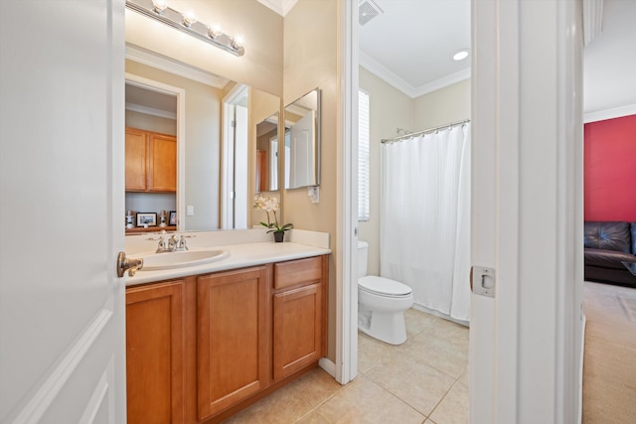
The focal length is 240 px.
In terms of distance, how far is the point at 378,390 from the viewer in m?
1.49

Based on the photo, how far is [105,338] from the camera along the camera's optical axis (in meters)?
0.54

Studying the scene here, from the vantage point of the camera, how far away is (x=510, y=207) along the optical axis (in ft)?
1.77

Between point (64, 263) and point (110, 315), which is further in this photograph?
point (110, 315)

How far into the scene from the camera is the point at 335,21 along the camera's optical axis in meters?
1.59

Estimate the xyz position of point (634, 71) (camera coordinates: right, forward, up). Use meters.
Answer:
(3.61, 2.76, 1.60)

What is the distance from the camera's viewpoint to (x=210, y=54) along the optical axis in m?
1.71

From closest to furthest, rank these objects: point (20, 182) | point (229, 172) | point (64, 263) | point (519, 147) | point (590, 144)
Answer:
point (20, 182) → point (64, 263) → point (519, 147) → point (229, 172) → point (590, 144)

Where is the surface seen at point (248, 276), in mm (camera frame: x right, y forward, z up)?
(-364, 1276, -341)

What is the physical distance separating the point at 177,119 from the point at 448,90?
2931 millimetres

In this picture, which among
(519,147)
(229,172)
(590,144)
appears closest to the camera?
(519,147)

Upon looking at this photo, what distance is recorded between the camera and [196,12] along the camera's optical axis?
1.64 metres

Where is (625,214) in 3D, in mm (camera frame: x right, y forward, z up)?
(4661, 3668, -45)

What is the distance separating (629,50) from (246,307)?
4.20 metres

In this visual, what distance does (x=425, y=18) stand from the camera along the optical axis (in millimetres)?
2066

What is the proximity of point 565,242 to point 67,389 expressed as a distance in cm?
93

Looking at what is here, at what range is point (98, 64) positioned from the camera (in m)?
0.51

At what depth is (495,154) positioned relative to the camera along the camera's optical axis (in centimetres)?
56

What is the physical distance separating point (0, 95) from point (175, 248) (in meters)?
1.36

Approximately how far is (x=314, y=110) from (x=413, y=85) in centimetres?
204

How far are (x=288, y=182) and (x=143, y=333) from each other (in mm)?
1325

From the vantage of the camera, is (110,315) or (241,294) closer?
(110,315)

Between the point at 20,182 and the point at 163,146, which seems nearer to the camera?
the point at 20,182
